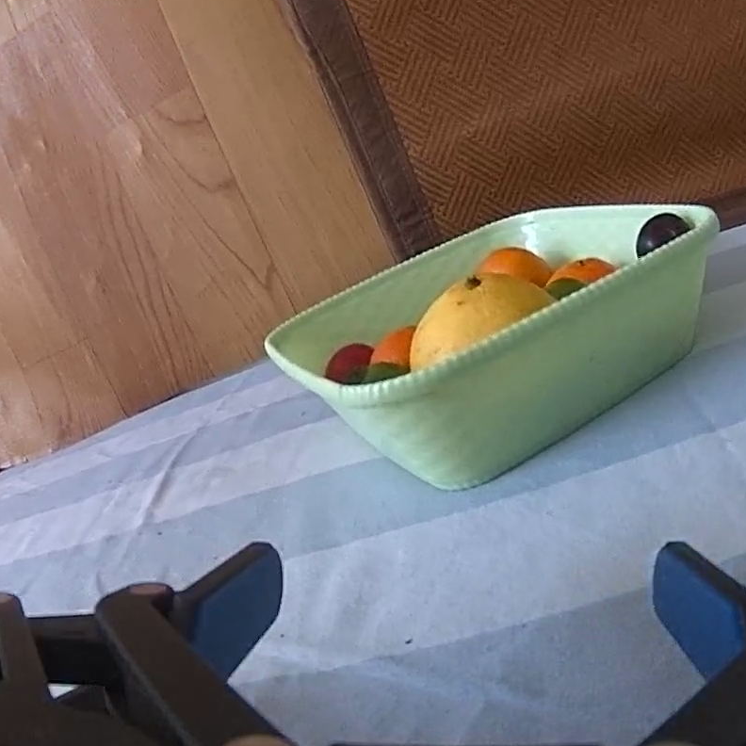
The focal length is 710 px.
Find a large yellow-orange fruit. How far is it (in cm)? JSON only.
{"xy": [472, 307], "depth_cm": 24.8}
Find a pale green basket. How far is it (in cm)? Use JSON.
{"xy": [462, 422], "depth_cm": 23.2}
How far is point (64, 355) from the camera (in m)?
0.547
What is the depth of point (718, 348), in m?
0.279
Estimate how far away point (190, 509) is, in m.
0.322
